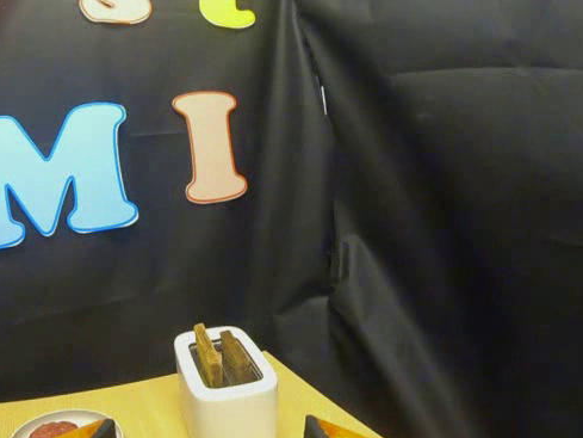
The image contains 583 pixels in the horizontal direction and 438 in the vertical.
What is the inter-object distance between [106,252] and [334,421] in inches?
23.63

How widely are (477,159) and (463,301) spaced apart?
14.35 inches

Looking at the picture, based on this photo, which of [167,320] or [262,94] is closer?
[167,320]

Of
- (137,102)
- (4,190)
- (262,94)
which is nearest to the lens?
(4,190)

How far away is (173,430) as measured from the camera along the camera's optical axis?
0.519 m

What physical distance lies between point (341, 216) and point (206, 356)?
718 millimetres

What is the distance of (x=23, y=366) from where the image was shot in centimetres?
60.3

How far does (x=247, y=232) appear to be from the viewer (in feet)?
3.210

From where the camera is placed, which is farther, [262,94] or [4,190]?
[262,94]

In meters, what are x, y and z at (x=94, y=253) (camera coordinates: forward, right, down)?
(0.726, -0.414, 0.077)

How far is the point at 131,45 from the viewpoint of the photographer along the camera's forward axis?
78.0 centimetres

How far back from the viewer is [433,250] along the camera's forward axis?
885 mm

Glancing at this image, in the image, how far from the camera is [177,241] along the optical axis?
2.789 ft

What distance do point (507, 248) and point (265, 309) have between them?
0.645 m

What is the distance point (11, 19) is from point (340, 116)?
0.913 metres

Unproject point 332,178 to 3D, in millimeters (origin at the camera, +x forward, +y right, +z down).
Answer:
(1090, 119, -133)

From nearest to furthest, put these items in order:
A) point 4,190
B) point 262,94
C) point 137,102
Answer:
point 4,190 < point 137,102 < point 262,94

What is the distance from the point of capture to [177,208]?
85.2 cm

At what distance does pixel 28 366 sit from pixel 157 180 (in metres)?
0.564

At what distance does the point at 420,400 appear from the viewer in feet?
2.684

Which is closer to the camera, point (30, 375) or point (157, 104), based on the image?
point (30, 375)

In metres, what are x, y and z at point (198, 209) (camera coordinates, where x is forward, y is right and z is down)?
(0.890, -0.220, -0.028)

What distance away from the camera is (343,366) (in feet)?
3.271
